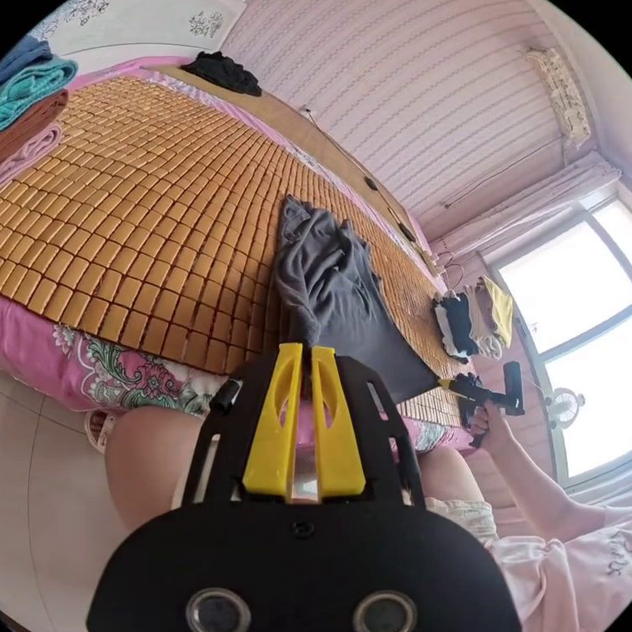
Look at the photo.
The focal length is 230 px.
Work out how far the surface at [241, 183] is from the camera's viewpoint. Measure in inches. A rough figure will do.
Depth: 16 inches.
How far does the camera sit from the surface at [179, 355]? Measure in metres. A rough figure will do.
0.21 metres from the camera.
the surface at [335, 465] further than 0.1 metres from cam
no
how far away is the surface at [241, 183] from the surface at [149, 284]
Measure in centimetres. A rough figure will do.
I get 31 centimetres.
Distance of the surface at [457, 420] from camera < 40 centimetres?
no
